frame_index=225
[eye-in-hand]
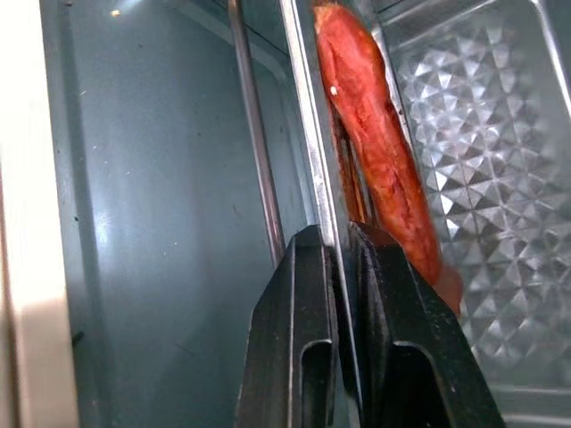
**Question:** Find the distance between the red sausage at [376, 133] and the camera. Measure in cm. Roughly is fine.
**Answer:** 11 cm.

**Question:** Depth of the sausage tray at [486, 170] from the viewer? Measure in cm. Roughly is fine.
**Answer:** 19 cm.

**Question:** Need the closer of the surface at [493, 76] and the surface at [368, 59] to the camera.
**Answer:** The surface at [368, 59].

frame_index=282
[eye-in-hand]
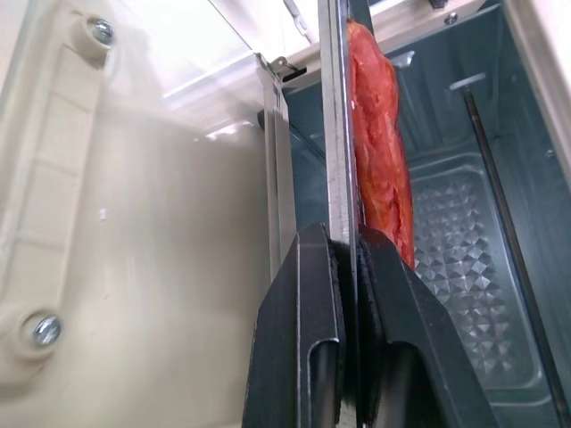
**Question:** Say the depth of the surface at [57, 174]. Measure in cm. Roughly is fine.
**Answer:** 15 cm.

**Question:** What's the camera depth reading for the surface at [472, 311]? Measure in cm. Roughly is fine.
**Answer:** 30 cm.

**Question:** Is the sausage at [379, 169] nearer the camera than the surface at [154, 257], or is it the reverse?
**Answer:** The sausage at [379, 169].

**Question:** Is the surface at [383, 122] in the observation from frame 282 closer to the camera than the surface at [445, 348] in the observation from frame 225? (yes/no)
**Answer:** No.

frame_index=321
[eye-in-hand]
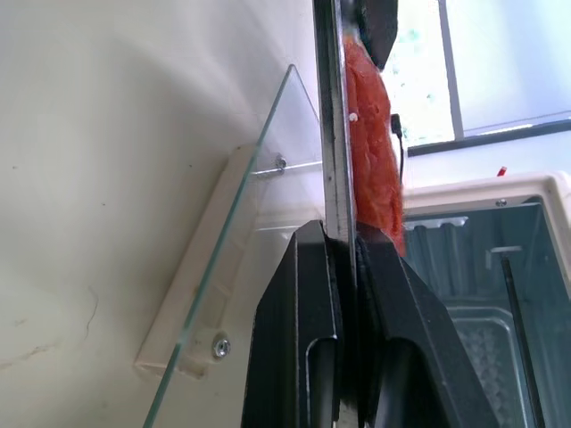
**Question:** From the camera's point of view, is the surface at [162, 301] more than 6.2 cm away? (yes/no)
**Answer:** Yes.

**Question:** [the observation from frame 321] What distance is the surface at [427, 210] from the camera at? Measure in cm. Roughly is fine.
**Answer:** 34 cm.

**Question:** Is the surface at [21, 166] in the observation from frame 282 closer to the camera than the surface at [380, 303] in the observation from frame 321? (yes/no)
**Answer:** No.

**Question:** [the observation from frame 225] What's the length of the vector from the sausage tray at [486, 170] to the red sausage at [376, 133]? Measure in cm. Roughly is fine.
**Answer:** 11 cm.

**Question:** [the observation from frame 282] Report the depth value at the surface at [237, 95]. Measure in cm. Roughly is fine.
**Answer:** 29 cm.

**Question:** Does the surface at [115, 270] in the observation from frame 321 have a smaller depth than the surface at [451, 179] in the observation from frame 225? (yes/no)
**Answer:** Yes.

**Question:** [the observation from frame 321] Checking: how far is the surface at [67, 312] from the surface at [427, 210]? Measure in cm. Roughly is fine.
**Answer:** 32 cm.

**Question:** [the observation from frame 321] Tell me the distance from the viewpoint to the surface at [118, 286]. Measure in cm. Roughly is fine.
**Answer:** 11 cm.

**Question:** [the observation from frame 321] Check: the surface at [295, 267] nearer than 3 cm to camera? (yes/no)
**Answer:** No.

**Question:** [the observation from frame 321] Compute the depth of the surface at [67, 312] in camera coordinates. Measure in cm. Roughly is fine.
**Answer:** 10 cm.

